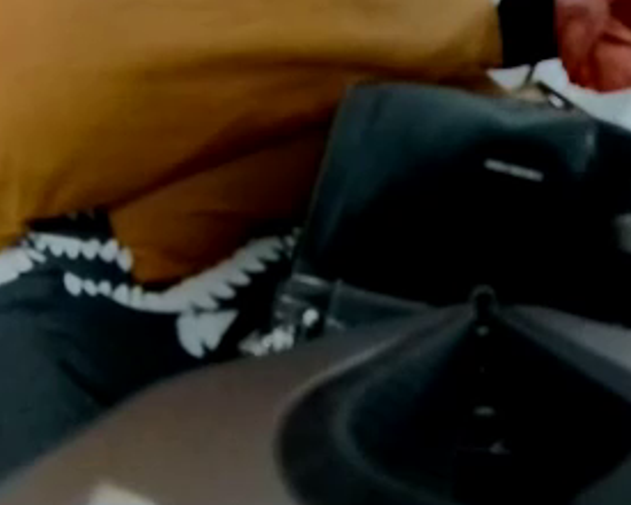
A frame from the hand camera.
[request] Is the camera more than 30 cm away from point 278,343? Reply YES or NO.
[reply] NO
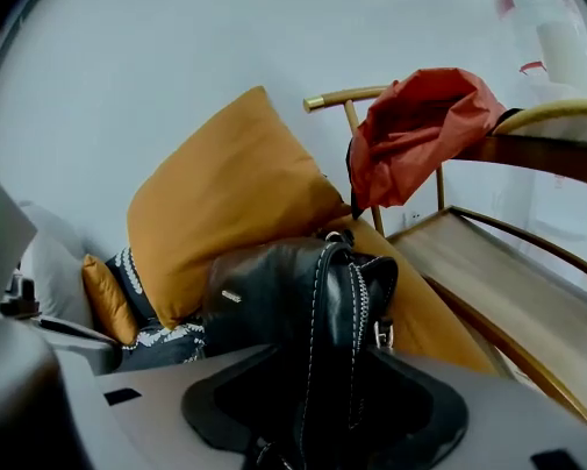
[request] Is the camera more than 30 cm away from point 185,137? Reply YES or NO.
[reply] YES
